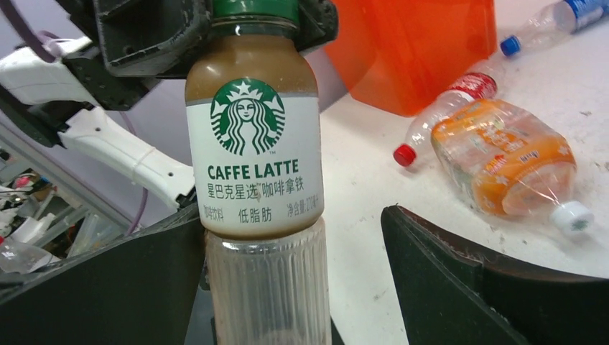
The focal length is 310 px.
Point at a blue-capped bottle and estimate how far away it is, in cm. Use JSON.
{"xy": [561, 25], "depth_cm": 50.2}
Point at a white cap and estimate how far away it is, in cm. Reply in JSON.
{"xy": [572, 217], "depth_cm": 27.9}
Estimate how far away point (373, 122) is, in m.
0.626
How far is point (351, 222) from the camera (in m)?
0.470
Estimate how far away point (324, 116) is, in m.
0.750
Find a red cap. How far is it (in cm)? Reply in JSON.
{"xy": [404, 154], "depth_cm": 45.8}
